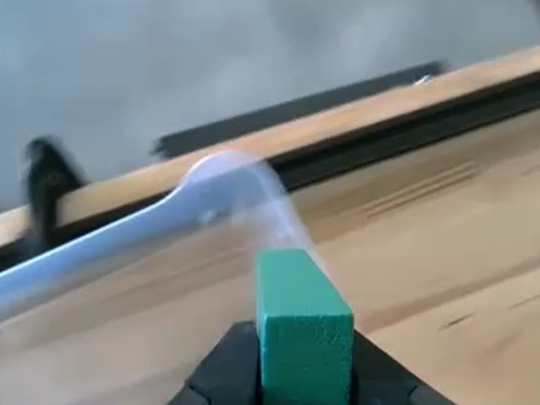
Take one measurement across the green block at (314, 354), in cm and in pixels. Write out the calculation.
Physical size ≈ 1.5 cm
Edge pixels: (260, 354), (352, 354)
Size in the image = 352 - 260 = 92 px
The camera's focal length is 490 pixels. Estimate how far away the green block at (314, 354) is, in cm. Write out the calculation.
Distance = focal length * physical size / size in the image = 490 * 1.5 / 92 = 8.0 cm
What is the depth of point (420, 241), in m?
0.301
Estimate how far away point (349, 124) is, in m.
0.301
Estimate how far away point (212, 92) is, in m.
1.300
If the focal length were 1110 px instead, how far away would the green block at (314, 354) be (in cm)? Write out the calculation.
Distance = focal length * physical size / size in the image = 1110 * 1.5 / 92 = 18.1 cm
